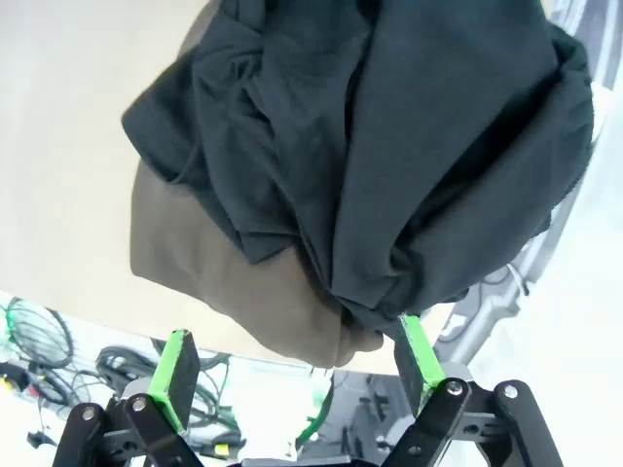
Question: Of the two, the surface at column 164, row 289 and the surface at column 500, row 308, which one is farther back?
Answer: The surface at column 500, row 308

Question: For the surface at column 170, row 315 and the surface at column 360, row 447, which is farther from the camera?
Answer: The surface at column 360, row 447

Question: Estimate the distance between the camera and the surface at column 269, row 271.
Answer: 17.6 centimetres

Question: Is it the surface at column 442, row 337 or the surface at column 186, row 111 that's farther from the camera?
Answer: The surface at column 442, row 337

